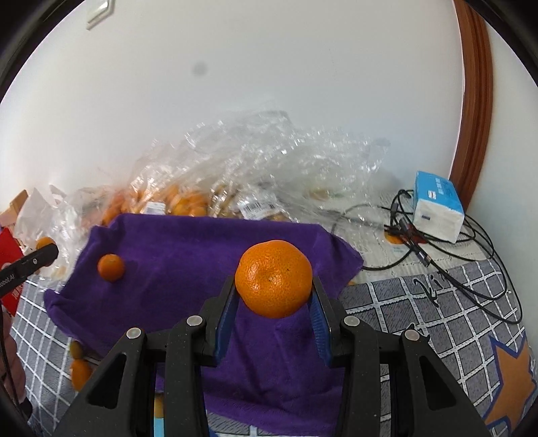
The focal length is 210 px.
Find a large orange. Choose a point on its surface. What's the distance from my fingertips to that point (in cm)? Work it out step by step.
Where the fingertips would meet: at (274, 285), depth ≈ 12.9 cm
Large orange: at (273, 275), depth ≈ 9.8 cm
Forward = object depth − fingertip depth = 9.8 − 12.9 = -3.1 cm
Right of the fingertips ≈ -0.1 cm
Down from the fingertips ≈ -1.4 cm
Straight-line distance = √(forward² + right² + down²) = √((-3.1)² + (-0.1)² + (-1.4)²) = 3.4 cm
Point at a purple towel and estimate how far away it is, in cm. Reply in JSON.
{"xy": [271, 381], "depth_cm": 13.7}
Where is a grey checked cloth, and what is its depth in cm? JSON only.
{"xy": [408, 305], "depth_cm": 17.5}
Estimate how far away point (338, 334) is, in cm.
7.0
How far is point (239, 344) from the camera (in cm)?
16.5
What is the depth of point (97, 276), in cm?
21.7
